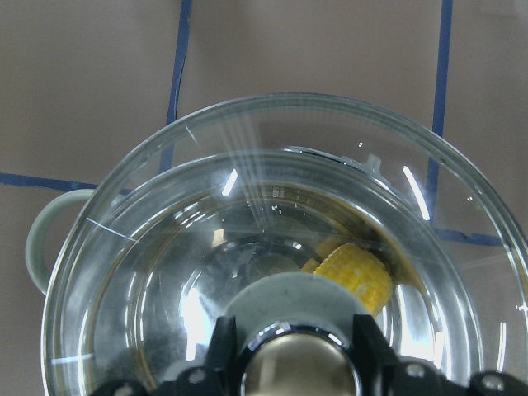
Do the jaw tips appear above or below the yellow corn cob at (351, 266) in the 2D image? Below.
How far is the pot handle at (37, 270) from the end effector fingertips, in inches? ~6.2 inches.
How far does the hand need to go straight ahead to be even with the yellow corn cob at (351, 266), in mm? ~96 millimeters.
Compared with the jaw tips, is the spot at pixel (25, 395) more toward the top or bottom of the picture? Bottom.
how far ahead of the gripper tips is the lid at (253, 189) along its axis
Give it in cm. ~8.0 centimeters.
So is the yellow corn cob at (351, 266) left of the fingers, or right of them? Right.
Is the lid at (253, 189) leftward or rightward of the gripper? Left.
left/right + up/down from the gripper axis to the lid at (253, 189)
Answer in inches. Left by 0.8 inches, then up by 2.1 inches.
